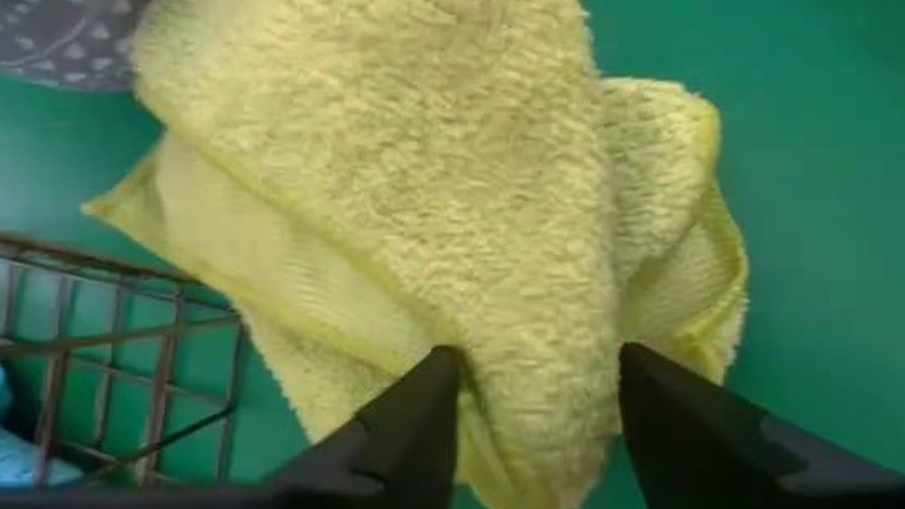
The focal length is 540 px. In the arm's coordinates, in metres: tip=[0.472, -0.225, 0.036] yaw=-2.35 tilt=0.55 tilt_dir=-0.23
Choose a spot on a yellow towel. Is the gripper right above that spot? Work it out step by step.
Yellow towel: at (423, 190)
Where the gripper would land: (533, 380)
Gap right in the image ≈ -0.020 m
Gap up in the image ≈ 0.037 m
Image right, in the arm's axes = (cos(yaw), sin(yaw)) = (cos(-2.35), sin(-2.35)) = (-0.703, -0.711)
Image up, in the arm's axes = (-sin(yaw), cos(yaw)) = (0.711, -0.703)
Move = gap right × image right + gap up × image up = -0.020 × (-0.703, -0.711) + 0.037 × (0.711, -0.703) = (0.040, -0.012) m
Target = tip + move = (0.472, -0.225) + (0.040, -0.012) = (0.512, -0.237) m
Distance to move = √(0.040² + (-0.012)²) = 0.042 m
Lined up (within 0.02 m)? 0.042 ≥ 0.02, so no
